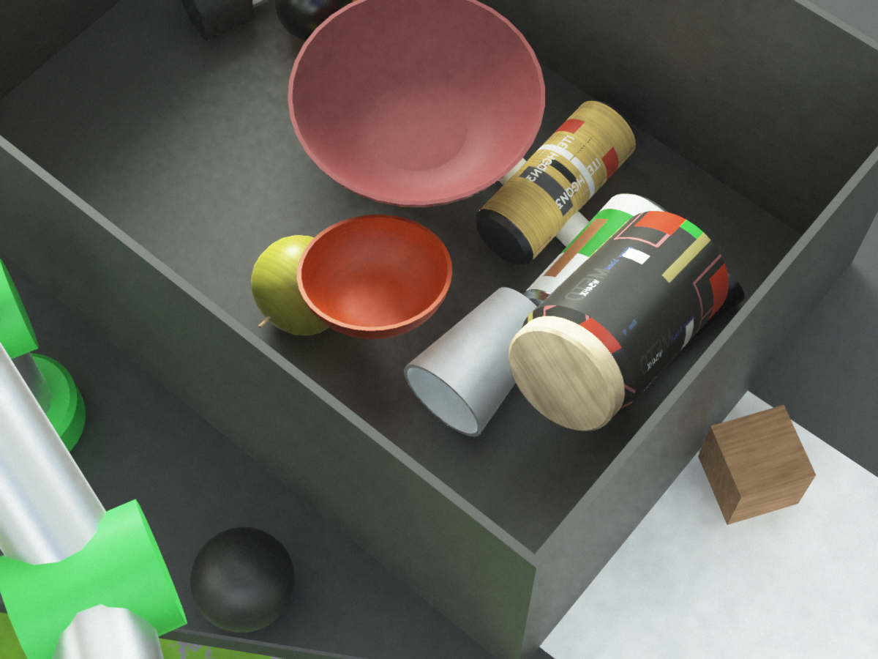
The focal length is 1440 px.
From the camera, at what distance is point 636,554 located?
968 mm

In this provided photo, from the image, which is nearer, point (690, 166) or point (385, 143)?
point (385, 143)

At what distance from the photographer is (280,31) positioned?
1.168 metres

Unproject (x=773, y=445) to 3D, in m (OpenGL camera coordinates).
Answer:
(0.220, -0.076, -0.947)

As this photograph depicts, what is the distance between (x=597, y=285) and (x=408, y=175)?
0.630ft

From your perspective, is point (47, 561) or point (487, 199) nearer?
point (47, 561)

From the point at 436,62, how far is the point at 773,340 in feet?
1.014

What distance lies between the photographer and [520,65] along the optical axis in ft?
3.297

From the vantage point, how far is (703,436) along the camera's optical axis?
0.973m

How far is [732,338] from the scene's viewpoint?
810 mm

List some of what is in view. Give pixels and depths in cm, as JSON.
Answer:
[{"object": "cube", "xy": [756, 464], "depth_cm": 94.1}]

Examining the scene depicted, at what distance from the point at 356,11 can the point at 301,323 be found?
0.223 m

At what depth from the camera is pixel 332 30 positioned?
3.308 ft

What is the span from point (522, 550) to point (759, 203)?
0.451 m

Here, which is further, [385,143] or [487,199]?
[487,199]

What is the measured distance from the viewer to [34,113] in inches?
44.54

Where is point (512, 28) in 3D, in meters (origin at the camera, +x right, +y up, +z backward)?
(0.051, 0.209, -1.002)

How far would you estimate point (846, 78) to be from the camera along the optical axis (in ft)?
3.032
